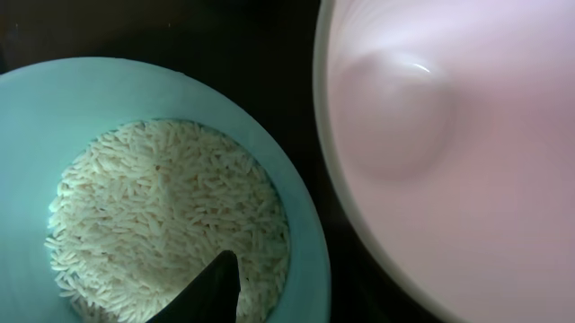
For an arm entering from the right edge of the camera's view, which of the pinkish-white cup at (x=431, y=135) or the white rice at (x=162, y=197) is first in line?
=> the pinkish-white cup
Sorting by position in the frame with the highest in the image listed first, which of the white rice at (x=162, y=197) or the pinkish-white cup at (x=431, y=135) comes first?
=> the pinkish-white cup
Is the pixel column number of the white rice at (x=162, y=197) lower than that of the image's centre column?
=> yes
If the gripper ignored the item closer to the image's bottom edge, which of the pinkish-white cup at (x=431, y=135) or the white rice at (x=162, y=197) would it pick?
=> the pinkish-white cup
